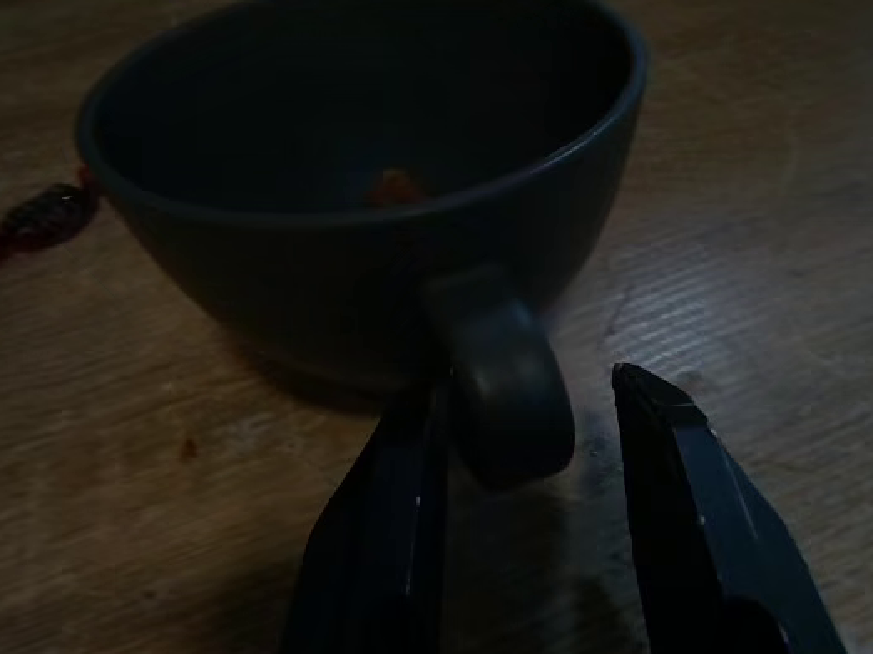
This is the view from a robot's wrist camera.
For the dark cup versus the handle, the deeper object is the dark cup.
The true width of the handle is 1.5 cm.
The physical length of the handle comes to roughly 3.1 cm.
